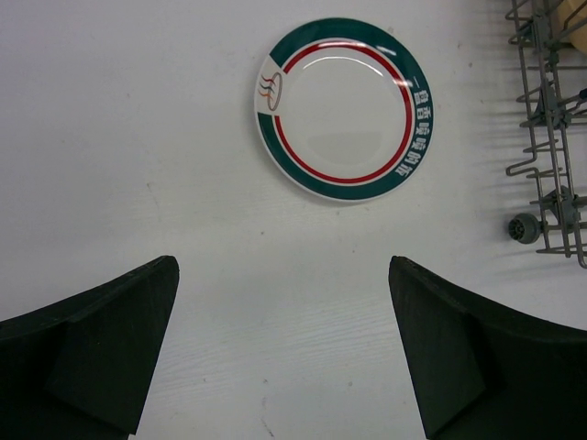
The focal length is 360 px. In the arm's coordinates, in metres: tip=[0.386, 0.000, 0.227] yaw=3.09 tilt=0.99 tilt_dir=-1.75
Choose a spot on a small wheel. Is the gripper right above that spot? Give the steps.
Small wheel: at (525, 227)
Going straight down, the gripper lands at: (250, 260)
Offset right in the image ~ 0.300 m
Offset up in the image ~ 0.034 m
Image right, in the arm's axes = (cos(yaw), sin(yaw)) = (cos(3.09), sin(3.09)) = (-0.999, 0.052)
Image up, in the arm's axes = (-sin(yaw), cos(yaw)) = (-0.052, -0.999)
Move = offset right * image right + offset up * image up = 0.300 * (-0.999, 0.052) + 0.034 * (-0.052, -0.999) = (-0.301, -0.018) m
Goal = tip + move = (0.386, 0.000) + (-0.301, -0.018) = (0.085, -0.018) m
Length of the move = sqrt((-0.301)**2 + (-0.018)**2) = 0.302 m
Lined up (within 0.02 m)? 0.302 >= 0.02, so no
